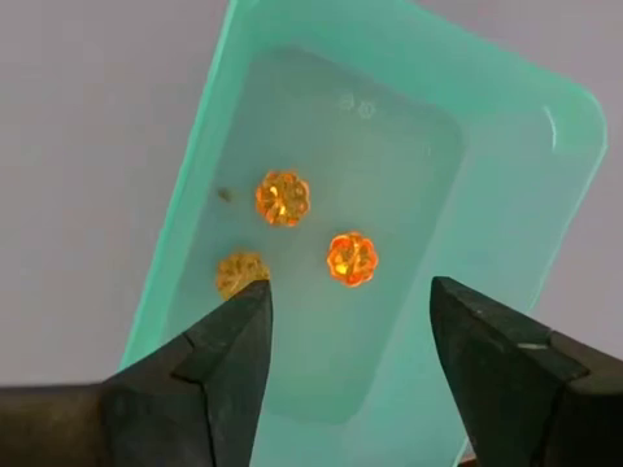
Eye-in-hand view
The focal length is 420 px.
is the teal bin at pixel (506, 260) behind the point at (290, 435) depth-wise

No.

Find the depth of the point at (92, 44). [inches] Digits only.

6.3

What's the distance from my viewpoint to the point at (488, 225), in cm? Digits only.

18.6

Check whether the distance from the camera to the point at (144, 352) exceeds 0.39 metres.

No.

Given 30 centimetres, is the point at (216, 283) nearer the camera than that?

Yes.

